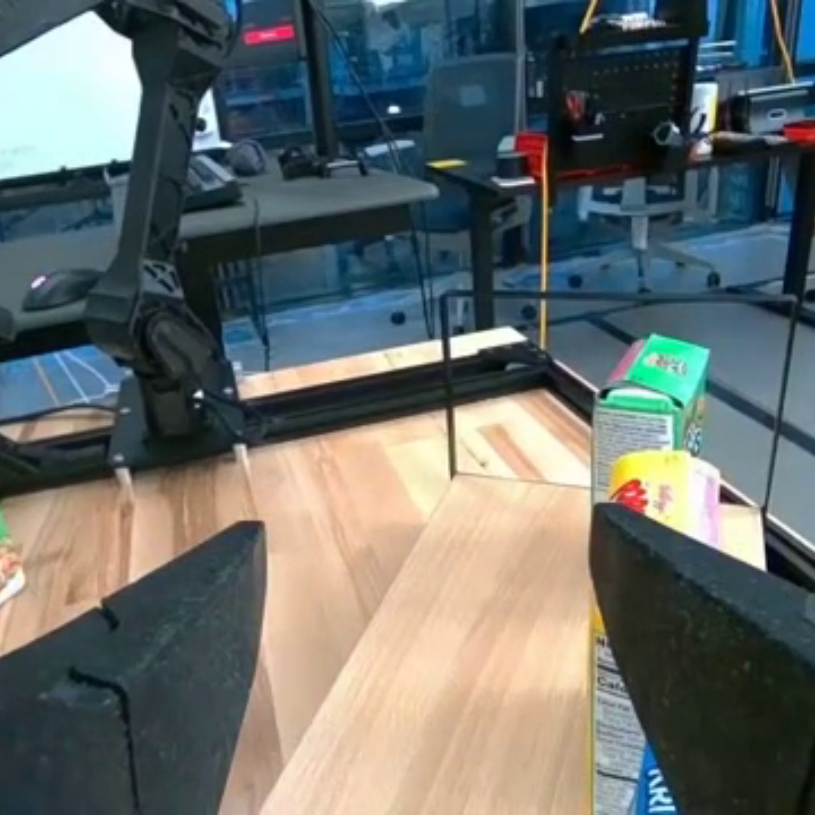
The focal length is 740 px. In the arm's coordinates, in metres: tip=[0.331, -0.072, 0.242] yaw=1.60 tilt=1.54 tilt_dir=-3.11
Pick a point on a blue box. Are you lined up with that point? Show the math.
Blue box: pixel (621, 759)
Where the gripper would land if lowered straight down: below the picture
Offset right in the picture ~ 0.066 m
Offset up in the picture ~ 0.096 m
Picture right, in the arm's axes = (cos(yaw), sin(yaw)) = (cos(1.60), sin(1.60)) = (-0.029, 1.000)
Picture up, in the arm's axes = (-sin(yaw), cos(yaw)) = (-1.000, -0.029)
Move = offset right * picture right + offset up * picture up = 0.066 * (-0.029, 1.000) + 0.096 * (-1.000, -0.029) = (-0.098, 0.063) m
Target = tip + move = (0.331, -0.072) + (-0.098, 0.063) = (0.233, -0.009) m
Distance to move = sqrt((-0.098)**2 + 0.063**2) = 0.117 m
Lined up (within 0.02 m)? 0.117 >= 0.02, so no
